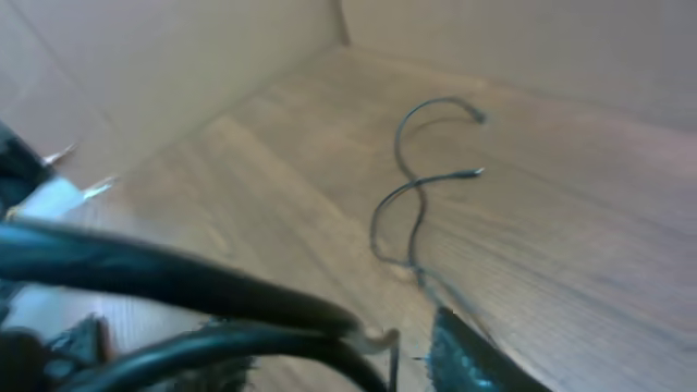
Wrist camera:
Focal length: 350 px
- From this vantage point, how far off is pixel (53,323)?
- Approx. 21.2 inches.
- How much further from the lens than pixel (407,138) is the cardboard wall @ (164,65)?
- Approx. 7.2 inches.
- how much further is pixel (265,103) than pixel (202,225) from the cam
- Approx. 10.6 inches.
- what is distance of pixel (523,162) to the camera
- Approx. 19.0 inches.
